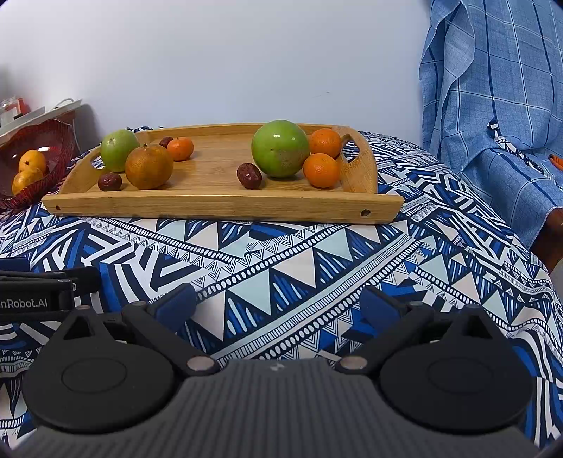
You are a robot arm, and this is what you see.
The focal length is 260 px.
Operator: So how far away from us is the spot at (x=174, y=247) in this picture? Reply in plain English.
Robot: 7.6 inches or so.
Operator: depth from camera for the spot at (x=147, y=173)
Reply in plain English.
Robot: Estimated at 9.0 inches.
Operator: Depth estimate for the spot at (x=322, y=134), please. Reply in plain English.
Robot: The depth is 11.7 inches.
Operator: What distance separates the spot at (x=172, y=205) from the camera? Reply in plain English.
Robot: I'd say 8.3 inches.
Operator: Is the distance from the camera to the spot at (x=116, y=202) smaller than the distance from the camera to the spot at (x=143, y=141)? Return a boolean.
Robot: True
Operator: Please report the distance between the lens and the spot at (x=488, y=236). Reply in plain English.
Robot: Estimated at 8.6 inches.
Operator: Measure the straight-line distance from the spot at (x=322, y=134) to the spot at (x=147, y=173). Reply in plain English.
Robot: ~7.9 inches
